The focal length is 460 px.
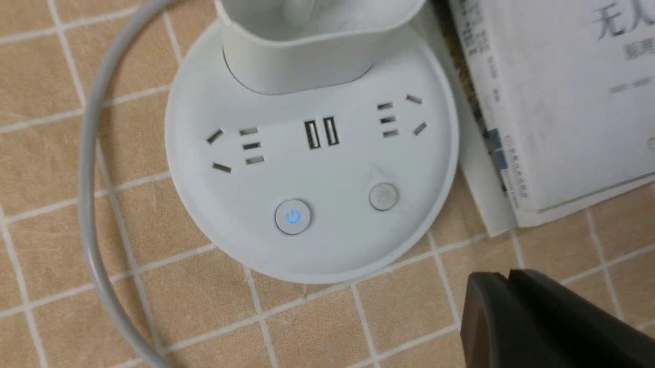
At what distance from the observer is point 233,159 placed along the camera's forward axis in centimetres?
20.6

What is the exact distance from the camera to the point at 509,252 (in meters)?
0.258

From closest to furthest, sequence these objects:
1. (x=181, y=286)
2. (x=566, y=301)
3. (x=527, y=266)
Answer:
(x=566, y=301) → (x=181, y=286) → (x=527, y=266)

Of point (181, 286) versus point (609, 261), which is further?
point (609, 261)

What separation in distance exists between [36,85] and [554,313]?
236mm

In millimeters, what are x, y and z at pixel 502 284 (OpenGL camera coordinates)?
(40, -22, -107)

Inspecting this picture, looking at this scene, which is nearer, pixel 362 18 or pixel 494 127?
pixel 362 18

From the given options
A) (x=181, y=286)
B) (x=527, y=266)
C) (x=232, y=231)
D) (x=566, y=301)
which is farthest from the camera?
(x=527, y=266)

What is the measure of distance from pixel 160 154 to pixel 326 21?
103 mm

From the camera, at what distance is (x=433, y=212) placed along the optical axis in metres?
0.225

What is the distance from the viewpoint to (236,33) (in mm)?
152

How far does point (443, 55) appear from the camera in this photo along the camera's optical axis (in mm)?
251

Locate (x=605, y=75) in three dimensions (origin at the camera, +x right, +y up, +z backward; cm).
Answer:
(14.0, 5.8, -23.5)

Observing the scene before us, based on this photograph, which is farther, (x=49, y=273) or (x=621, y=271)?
(x=621, y=271)

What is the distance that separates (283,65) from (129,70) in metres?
0.101

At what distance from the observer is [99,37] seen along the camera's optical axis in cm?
22.6

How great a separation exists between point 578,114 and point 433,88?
7.4 cm

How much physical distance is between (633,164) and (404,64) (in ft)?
0.427

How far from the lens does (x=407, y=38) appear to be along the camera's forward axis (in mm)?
229

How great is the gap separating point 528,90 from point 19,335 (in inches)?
10.52

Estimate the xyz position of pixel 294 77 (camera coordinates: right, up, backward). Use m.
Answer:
(-0.014, 0.046, -0.189)

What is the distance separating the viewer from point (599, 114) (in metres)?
0.234

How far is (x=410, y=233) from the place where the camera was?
22.2 cm
